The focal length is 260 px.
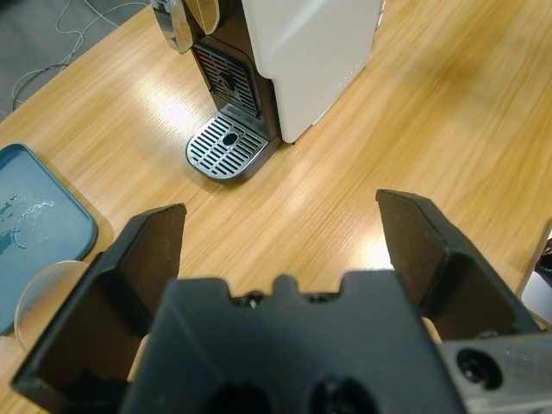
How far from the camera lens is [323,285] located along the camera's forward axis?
253 millimetres

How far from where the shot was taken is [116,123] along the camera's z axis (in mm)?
360

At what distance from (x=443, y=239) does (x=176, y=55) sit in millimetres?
472

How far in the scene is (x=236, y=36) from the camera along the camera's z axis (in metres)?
0.189

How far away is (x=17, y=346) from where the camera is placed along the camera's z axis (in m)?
0.259

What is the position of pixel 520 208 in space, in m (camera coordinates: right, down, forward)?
(0.245, -0.016, 0.259)

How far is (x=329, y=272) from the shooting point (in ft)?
0.840

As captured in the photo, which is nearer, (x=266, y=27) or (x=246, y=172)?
(x=266, y=27)

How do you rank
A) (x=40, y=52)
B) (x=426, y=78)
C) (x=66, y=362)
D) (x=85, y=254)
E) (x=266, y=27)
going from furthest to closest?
(x=40, y=52)
(x=426, y=78)
(x=85, y=254)
(x=266, y=27)
(x=66, y=362)

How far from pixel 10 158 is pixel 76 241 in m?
0.194

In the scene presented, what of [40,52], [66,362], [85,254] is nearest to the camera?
[66,362]

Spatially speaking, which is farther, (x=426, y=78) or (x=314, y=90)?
(x=426, y=78)

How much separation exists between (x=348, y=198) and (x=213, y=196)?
6.16 inches

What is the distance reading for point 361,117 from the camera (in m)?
0.322

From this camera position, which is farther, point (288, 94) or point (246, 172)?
point (246, 172)

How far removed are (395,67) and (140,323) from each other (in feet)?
1.351

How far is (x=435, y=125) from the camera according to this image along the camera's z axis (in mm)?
307

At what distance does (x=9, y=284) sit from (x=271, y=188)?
320mm

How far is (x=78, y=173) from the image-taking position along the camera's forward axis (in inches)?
13.15

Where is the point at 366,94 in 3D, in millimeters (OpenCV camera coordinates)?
(111, -169, 335)

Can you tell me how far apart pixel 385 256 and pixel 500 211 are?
12.9 cm

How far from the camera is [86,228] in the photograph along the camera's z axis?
0.300 meters

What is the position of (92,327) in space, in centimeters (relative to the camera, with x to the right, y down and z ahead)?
(-4.9, 2.7, 6.5)
